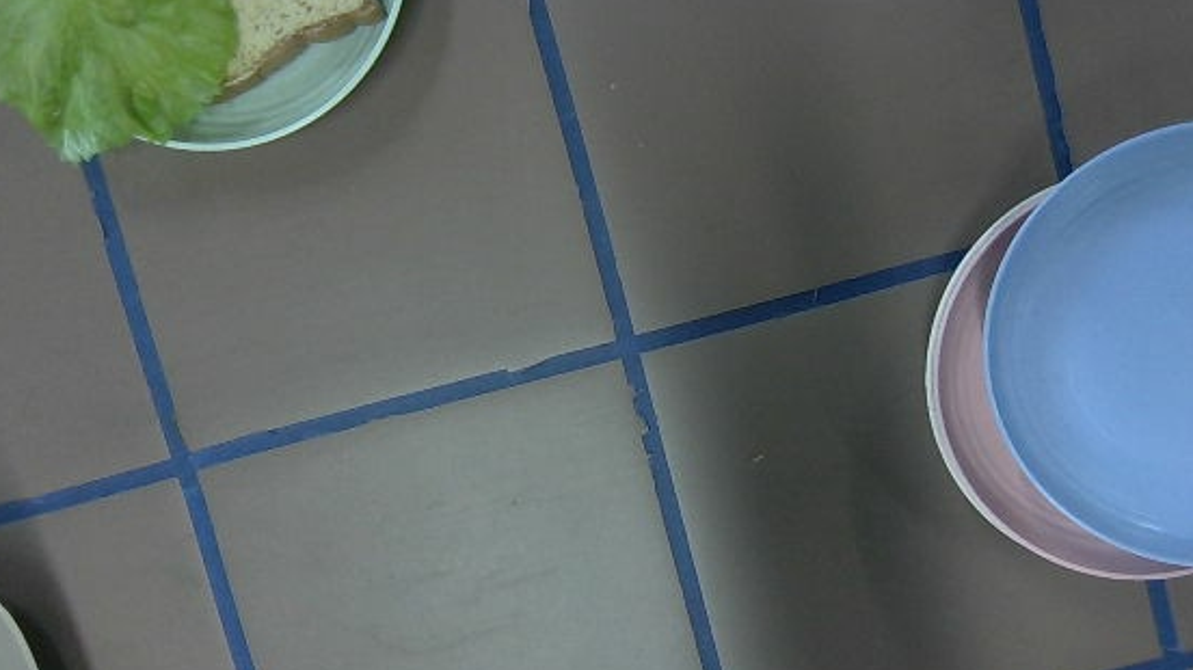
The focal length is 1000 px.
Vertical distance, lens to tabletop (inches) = 20.6
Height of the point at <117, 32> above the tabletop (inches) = 1.4
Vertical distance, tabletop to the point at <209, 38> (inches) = 1.3
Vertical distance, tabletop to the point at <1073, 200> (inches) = 1.7
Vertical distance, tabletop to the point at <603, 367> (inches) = 0.0
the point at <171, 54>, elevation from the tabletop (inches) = 1.4
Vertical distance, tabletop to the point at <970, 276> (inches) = 1.1
